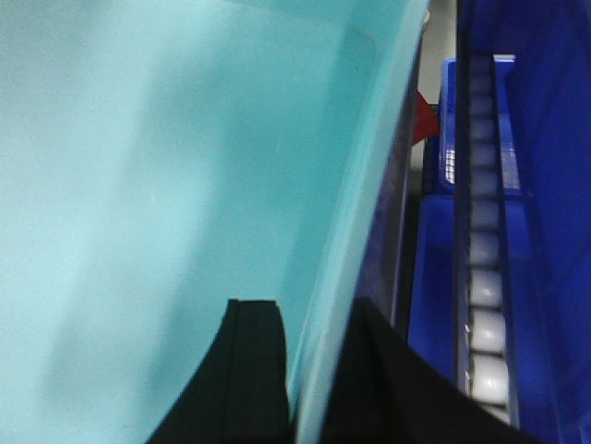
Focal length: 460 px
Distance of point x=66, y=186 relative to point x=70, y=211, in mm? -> That's roughly 11 mm.
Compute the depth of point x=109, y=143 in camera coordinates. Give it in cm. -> That's 20.3 cm.
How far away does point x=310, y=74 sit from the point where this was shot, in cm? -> Maybe 20.7 cm.
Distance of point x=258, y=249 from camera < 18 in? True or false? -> True.
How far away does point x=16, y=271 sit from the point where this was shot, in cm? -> I'd say 19.6 cm.
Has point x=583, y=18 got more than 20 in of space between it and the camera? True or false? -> False.
